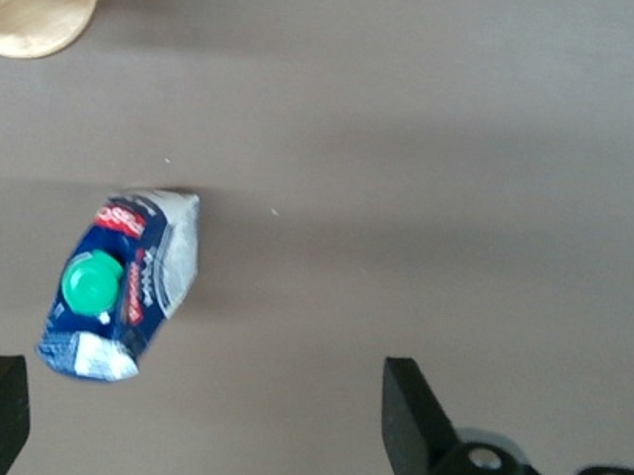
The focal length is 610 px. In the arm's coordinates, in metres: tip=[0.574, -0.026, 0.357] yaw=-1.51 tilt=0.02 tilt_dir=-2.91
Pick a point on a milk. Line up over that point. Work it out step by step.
Milk: pixel (120, 282)
Spot straight below the gripper: (230, 191)
Gap right in the image: about -0.058 m
Gap up in the image: about -0.021 m
Image right, in the arm's axes = (cos(yaw), sin(yaw)) = (cos(-1.51), sin(-1.51)) = (0.061, -0.998)
Image up, in the arm's axes = (-sin(yaw), cos(yaw)) = (0.998, 0.061)
Move = gap right * image right + gap up * image up = -0.058 * (0.061, -0.998) + (-0.021) * (0.998, 0.061) = (-0.024, 0.057) m
Target = tip + move = (0.574, -0.026) + (-0.024, 0.057) = (0.550, 0.031) m
Distance to move = sqrt((-0.024)^2 + 0.057^2) = 0.062 m
Lined up before moving (within 0.02 m)? 0.062 >= 0.02, so no
